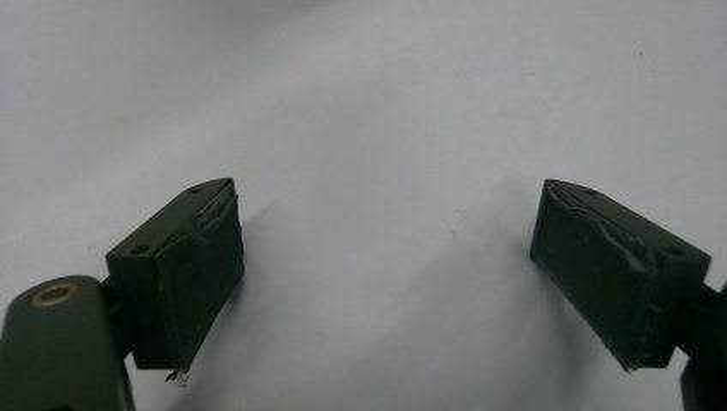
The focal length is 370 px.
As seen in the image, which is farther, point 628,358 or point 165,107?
point 165,107

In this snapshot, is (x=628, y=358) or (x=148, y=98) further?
(x=148, y=98)

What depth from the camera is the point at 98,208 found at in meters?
0.107

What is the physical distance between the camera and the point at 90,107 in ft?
0.401

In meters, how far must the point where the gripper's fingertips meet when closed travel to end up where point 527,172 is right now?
0.042

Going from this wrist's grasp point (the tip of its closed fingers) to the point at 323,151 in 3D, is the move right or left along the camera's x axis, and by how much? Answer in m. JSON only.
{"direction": "left", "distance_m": 0.022}

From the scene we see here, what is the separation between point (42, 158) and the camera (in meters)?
0.114

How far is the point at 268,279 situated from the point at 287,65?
77 mm

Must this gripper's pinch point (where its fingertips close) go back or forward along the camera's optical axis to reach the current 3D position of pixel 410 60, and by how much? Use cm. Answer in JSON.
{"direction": "forward", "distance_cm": 2.2}

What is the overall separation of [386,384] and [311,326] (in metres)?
0.023

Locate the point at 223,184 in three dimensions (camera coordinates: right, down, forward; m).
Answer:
(-0.032, -0.005, 0.084)

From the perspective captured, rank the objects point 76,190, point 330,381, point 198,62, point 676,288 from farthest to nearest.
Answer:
1. point 198,62
2. point 76,190
3. point 330,381
4. point 676,288

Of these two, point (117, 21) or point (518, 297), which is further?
point (117, 21)

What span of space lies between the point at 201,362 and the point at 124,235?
0.139 feet

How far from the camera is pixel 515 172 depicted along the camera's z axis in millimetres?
114

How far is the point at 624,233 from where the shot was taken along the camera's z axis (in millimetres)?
67

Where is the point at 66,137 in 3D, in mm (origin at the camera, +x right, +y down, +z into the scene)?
(-94, -22, 117)

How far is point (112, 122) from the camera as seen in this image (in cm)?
12.0

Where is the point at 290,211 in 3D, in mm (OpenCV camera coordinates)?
(-21, 2, 107)

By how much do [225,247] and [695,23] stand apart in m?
0.190

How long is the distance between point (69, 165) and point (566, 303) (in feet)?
0.488

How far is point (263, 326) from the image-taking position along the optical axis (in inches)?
3.68

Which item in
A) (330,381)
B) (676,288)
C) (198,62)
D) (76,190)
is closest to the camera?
(676,288)

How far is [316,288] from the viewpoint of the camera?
98 millimetres

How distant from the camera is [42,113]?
121 millimetres

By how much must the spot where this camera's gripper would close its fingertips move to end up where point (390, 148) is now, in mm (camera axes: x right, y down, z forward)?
(-2, -20, 6)
